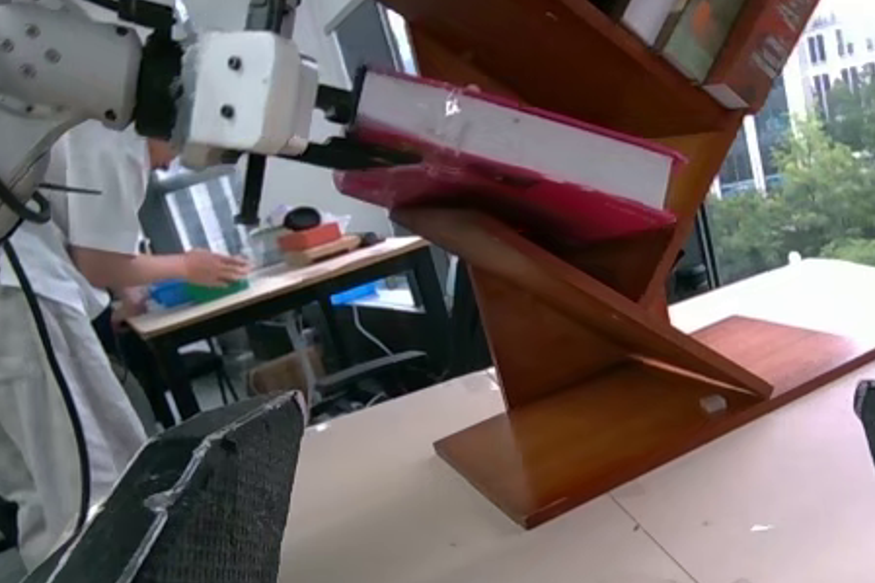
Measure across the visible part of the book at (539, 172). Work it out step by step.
Actual span ≈ 15.8 cm
Edges: (350, 131), (664, 200)
Apparent span = sqrt((664 - 350)^2 + (200 - 131)^2) = 321 px
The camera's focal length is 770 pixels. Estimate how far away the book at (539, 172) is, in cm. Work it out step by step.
Distance from the camera = focal length * actual span / apparent span = 770 * 15.8 / 321 = 37.9 cm
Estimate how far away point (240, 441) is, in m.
0.080
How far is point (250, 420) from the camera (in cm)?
8.4
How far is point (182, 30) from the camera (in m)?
0.349
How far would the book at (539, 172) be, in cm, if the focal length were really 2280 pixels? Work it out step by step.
Distance from the camera = focal length * actual span / apparent span = 2280 * 15.8 / 321 = 112.2 cm
